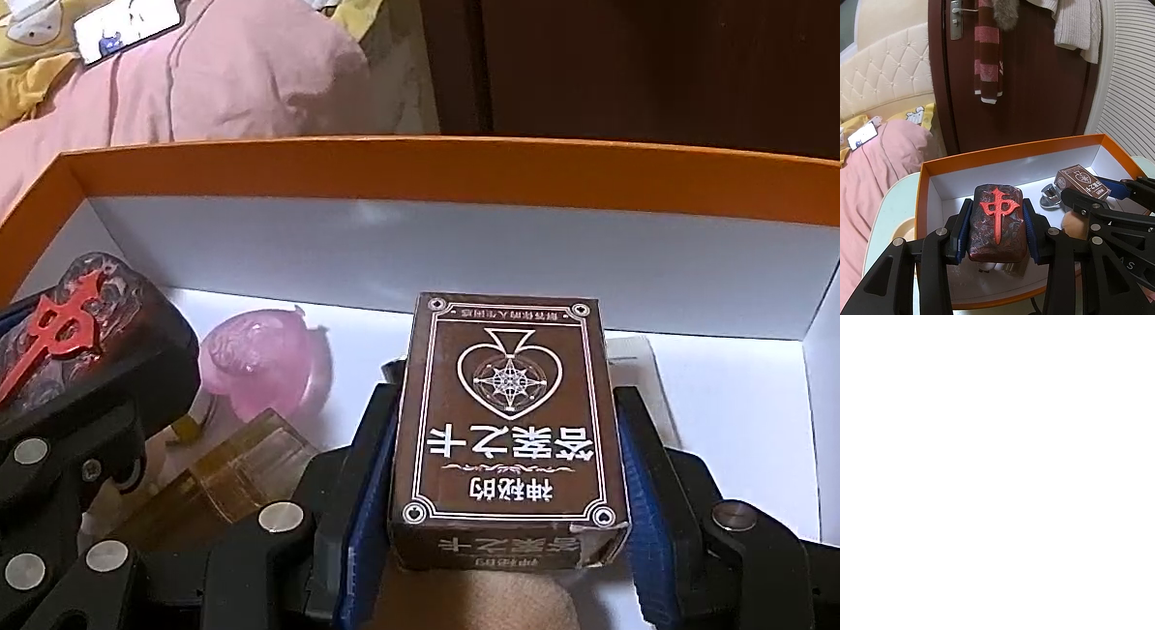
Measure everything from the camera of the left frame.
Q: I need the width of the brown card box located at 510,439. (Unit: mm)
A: Close to 39 millimeters.
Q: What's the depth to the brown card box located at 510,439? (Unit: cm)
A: I'd estimate 10.1 centimeters.
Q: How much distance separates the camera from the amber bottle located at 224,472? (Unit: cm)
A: 13.1 centimeters.
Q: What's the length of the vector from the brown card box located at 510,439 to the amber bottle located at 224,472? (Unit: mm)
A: Looks like 80 millimeters.
